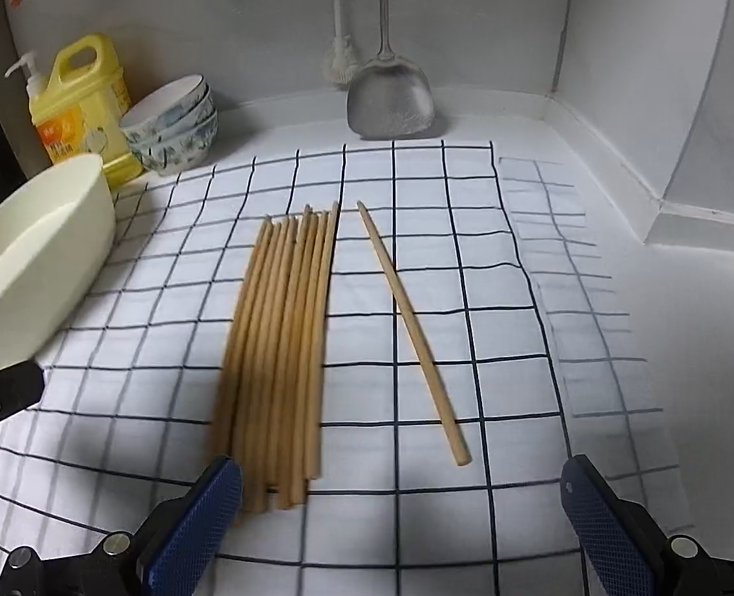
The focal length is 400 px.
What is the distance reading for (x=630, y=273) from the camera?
0.899 ft

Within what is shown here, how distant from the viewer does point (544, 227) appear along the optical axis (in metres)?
0.314

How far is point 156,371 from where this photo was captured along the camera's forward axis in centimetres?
24.5

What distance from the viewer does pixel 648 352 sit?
8.76 inches

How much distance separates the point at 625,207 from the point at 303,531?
383mm

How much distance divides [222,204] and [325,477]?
0.285 meters

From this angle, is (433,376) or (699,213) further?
(699,213)

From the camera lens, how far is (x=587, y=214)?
32.8 cm

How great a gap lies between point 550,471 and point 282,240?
0.255 meters

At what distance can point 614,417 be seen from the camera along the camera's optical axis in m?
0.194

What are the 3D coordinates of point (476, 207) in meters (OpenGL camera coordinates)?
(0.093, 0.081, -0.332)

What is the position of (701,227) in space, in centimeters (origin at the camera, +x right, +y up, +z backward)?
(31.3, 8.3, -27.8)

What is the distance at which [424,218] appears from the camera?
1.068 ft

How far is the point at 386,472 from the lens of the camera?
189 millimetres

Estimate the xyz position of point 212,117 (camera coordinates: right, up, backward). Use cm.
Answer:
(-18.5, 21.9, -41.6)

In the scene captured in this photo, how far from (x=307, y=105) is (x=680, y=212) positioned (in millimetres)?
445

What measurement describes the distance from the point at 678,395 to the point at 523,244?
165mm

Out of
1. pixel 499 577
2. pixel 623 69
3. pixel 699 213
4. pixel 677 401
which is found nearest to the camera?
pixel 499 577

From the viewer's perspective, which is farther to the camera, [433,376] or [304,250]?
[304,250]

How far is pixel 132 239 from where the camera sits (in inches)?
14.04

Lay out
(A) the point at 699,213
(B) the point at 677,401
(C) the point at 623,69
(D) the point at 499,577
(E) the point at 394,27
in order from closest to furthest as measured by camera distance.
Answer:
1. (D) the point at 499,577
2. (B) the point at 677,401
3. (A) the point at 699,213
4. (C) the point at 623,69
5. (E) the point at 394,27

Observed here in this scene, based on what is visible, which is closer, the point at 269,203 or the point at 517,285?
the point at 517,285

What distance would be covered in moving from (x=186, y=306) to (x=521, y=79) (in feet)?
1.581
